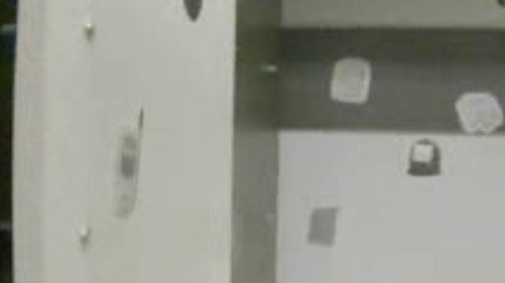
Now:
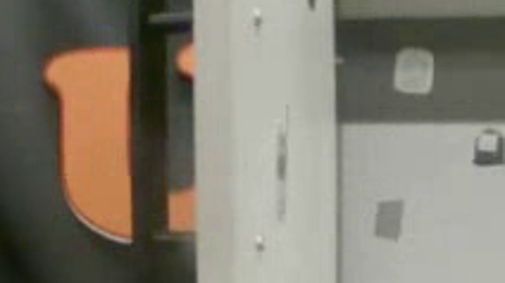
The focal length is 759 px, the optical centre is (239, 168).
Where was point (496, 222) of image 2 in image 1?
[430, 232]
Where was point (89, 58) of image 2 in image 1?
hidden
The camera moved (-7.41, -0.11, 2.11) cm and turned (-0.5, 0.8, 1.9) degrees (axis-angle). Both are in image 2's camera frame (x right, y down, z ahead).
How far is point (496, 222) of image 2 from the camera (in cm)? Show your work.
Match in image 1: (430, 232)
Lens distortion: too large to triangulate
Depth ~ 71.9 cm
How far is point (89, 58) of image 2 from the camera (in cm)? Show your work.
Match in image 1: hidden, so can't triangulate
Depth ~ 102.4 cm
